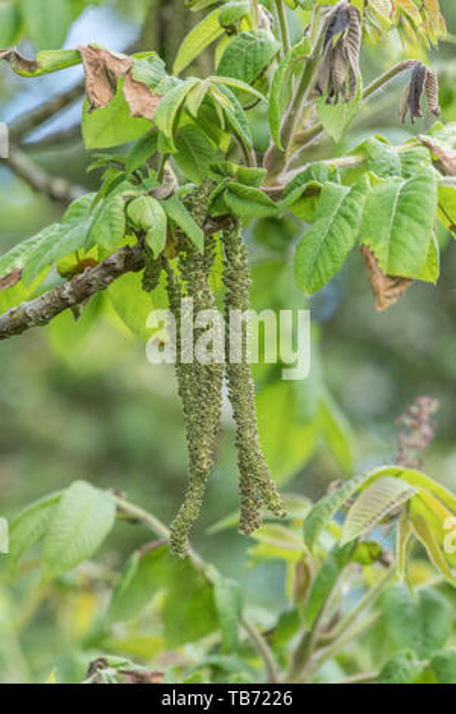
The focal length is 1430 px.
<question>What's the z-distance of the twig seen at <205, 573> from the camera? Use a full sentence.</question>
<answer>The range from the camera to the twig seen at <205, 573> is 983 mm.</answer>
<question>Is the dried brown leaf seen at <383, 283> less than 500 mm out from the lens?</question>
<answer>nope</answer>
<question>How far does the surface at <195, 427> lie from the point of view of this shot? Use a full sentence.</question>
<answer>The distance from the camera to the surface at <195, 427> is 687 mm.</answer>
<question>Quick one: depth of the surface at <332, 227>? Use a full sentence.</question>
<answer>From where the picture was taken, the surface at <332, 227> is about 687 mm away.</answer>
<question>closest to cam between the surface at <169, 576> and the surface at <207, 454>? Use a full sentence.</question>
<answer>The surface at <169, 576> and the surface at <207, 454> differ in depth, and the closer of them is the surface at <207, 454>.</answer>
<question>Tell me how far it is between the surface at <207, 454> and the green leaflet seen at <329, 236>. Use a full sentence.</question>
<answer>Measured point to point, the surface at <207, 454> and the green leaflet seen at <329, 236> are 120 mm apart.</answer>
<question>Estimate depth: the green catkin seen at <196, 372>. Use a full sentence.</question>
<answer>The z-distance from the camera to the green catkin seen at <196, 372> is 694 mm.</answer>
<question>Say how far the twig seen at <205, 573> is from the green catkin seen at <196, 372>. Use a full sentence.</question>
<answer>The direct distance between the twig seen at <205, 573> and the green catkin seen at <196, 372> works out to 321 mm.</answer>
